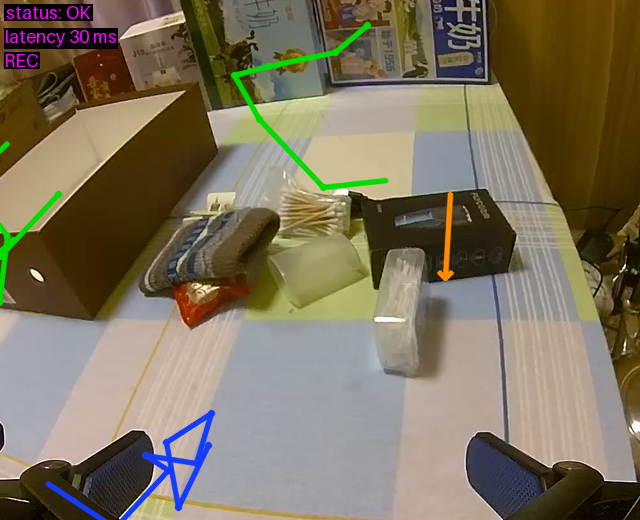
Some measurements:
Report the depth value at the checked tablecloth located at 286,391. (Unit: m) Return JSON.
{"value_m": 0.352}
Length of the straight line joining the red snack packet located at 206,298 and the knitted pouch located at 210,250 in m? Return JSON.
{"value_m": 0.043}
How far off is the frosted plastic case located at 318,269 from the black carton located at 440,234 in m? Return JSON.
{"value_m": 0.112}
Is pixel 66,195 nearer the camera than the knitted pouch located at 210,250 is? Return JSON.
{"value": false}
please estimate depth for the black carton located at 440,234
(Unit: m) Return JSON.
{"value_m": 0.400}
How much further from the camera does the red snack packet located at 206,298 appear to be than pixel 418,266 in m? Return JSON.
{"value_m": 0.066}
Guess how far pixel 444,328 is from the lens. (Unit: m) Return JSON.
{"value_m": 0.376}
